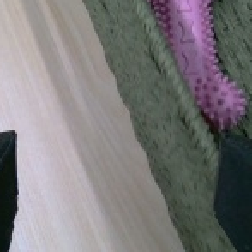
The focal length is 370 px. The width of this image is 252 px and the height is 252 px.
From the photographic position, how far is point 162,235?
0.763 ft

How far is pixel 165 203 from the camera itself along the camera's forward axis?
0.236 meters

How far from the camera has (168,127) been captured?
0.157 m

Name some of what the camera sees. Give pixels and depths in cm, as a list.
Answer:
- toy (196, 31): 23.0 cm

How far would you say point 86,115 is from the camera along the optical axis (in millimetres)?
251

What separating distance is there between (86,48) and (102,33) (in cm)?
2.1

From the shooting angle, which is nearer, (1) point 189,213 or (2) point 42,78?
(1) point 189,213

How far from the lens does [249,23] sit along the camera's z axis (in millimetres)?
264

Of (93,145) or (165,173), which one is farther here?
(93,145)

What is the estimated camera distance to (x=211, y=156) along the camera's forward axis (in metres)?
0.103

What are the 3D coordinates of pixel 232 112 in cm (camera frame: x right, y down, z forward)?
(5.8, -0.8, 21.7)

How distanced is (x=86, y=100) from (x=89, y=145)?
31 millimetres

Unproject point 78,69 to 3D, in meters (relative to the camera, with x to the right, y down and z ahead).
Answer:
(-0.034, -0.040, 0.259)

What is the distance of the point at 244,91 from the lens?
251 millimetres

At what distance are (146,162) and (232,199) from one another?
0.495ft

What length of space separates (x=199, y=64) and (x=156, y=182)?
0.077 meters

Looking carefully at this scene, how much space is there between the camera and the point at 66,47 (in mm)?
264

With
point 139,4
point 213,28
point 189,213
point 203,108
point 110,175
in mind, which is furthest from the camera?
point 213,28
